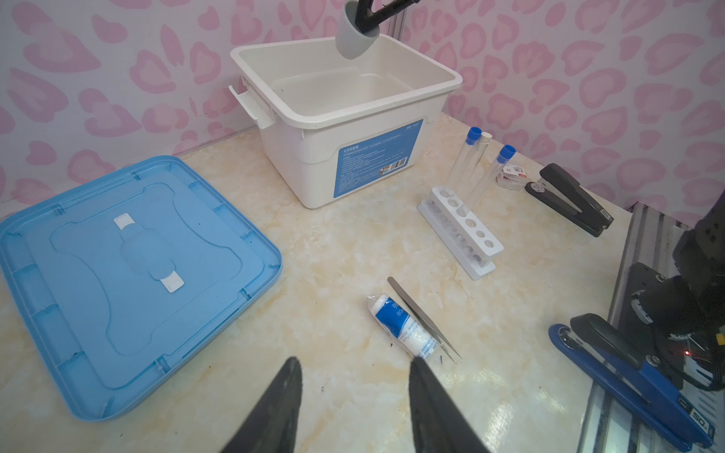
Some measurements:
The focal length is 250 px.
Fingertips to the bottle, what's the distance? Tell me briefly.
I'd put it at 0.230 metres.
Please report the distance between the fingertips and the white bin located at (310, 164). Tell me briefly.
About 0.305 metres.
